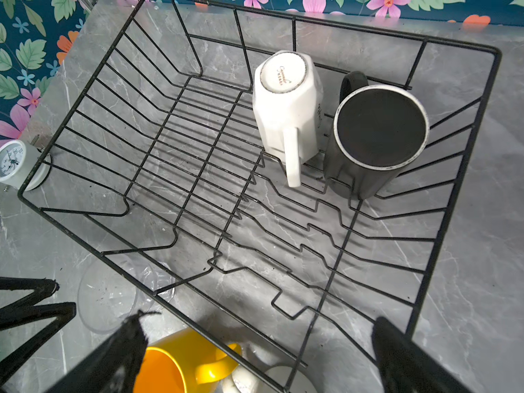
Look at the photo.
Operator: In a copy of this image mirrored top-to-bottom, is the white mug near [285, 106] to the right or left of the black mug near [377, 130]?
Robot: Left
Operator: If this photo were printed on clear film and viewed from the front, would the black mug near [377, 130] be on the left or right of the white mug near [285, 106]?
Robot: Right
